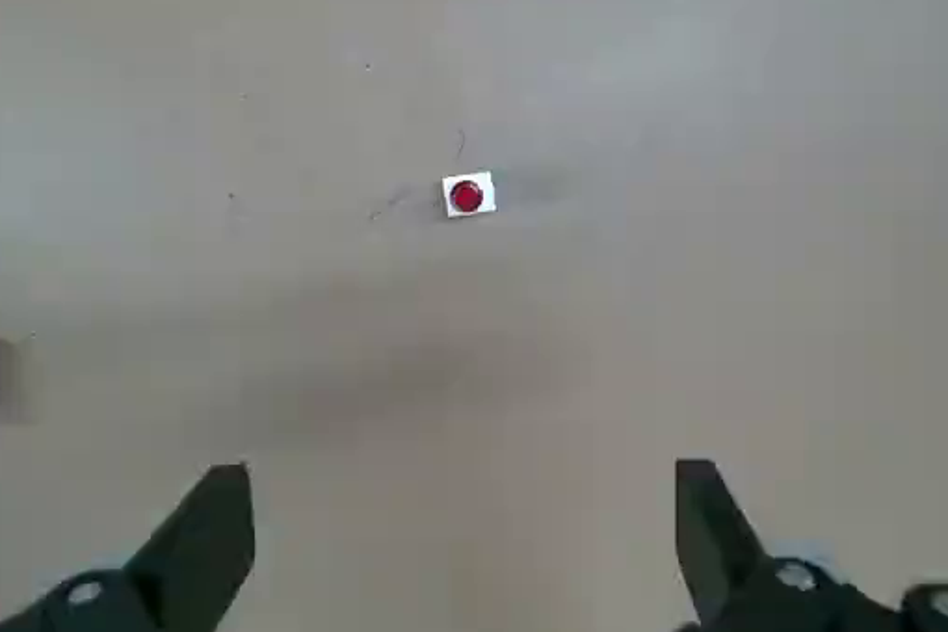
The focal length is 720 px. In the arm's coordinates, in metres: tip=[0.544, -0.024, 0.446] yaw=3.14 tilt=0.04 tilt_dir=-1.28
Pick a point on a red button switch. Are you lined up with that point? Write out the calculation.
Red button switch: at (467, 197)
Where the gripper would land: (508, 241)
Offset right in the picture ≈ -0.027 m
Offset up in the picture ≈ 0.040 m
Picture right, in the arm's axes = (cos(yaw), sin(yaw)) = (cos(3.14), sin(3.14)) = (-1.000, 0.002)
Picture up, in the arm's axes = (-sin(yaw), cos(yaw)) = (-0.002, -1.000)
Move = offset right · picture right + offset up · picture up = -0.027 · (-1.000, 0.002) + 0.040 · (-0.002, -1.000) = (0.027, -0.040) m
New position = tip + move = (0.544, -0.024) + (0.027, -0.040) = (0.571, -0.064) m
Length of the move = √(0.027² + (-0.040)²) = 0.048 m
Lined up (within 0.02 m)? 0.048 ≥ 0.02, so no
